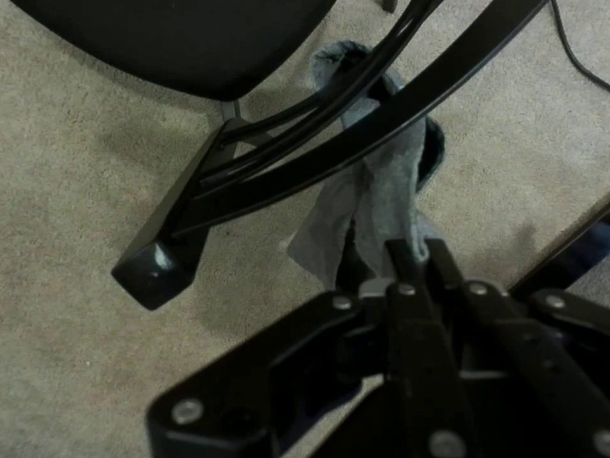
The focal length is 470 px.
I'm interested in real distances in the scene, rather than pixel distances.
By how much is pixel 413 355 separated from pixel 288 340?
2.9 cm

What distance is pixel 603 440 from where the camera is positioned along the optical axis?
0.218 feet

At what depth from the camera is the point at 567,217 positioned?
106.7cm

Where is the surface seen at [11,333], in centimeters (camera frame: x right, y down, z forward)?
(-70.6, 25.1, 117.4)

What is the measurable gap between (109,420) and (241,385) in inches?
51.11

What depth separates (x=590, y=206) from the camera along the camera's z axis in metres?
1.059

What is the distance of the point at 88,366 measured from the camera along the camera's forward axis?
1.185 metres

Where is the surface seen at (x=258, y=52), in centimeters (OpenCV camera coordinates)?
(-5.8, -22.2, 59.1)

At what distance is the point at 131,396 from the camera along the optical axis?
47.11 inches

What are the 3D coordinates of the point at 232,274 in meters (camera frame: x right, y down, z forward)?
(-0.172, 0.109, 1.126)

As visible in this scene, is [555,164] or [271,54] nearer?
[271,54]

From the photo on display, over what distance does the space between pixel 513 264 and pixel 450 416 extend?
112.9 centimetres

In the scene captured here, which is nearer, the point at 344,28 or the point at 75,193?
the point at 344,28

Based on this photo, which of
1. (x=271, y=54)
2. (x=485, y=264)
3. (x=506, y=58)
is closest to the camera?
(x=271, y=54)

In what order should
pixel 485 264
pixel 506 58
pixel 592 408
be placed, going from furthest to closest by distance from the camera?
pixel 485 264 → pixel 506 58 → pixel 592 408

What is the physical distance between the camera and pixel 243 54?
23.19 inches

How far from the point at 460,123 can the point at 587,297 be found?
1.767 feet

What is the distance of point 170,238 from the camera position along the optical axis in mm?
204

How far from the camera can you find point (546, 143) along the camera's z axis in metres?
1.038

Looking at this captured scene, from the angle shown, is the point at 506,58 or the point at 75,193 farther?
the point at 75,193

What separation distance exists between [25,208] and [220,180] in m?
1.025

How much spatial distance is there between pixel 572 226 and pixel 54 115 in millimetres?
1215

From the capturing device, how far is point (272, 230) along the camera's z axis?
1102 millimetres
